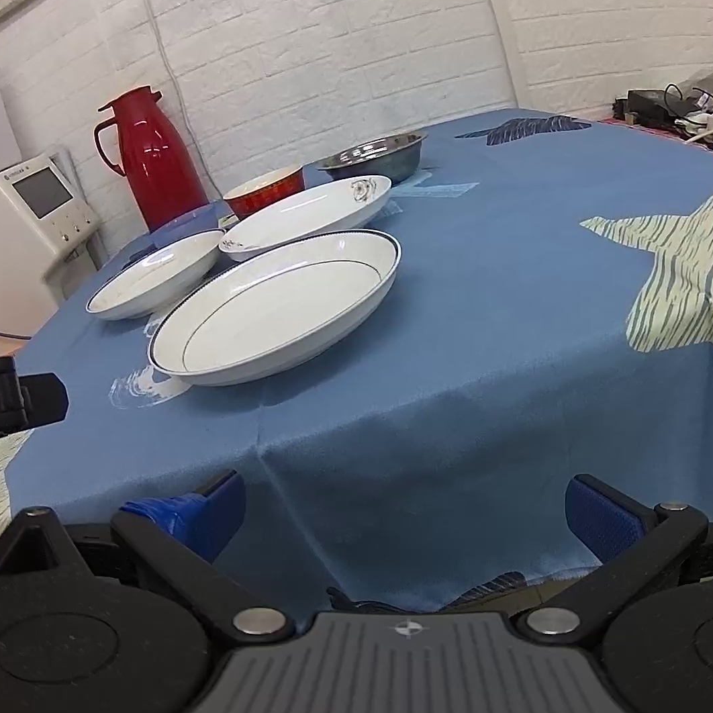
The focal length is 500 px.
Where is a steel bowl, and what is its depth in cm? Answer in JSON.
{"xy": [390, 156], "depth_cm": 54.6}
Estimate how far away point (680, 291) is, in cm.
24.0
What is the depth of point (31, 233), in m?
0.710
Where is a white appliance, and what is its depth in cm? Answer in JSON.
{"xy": [6, 256], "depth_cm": 71.4}
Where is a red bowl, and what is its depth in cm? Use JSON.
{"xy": [282, 183], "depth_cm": 55.3}
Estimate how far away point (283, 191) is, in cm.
56.0
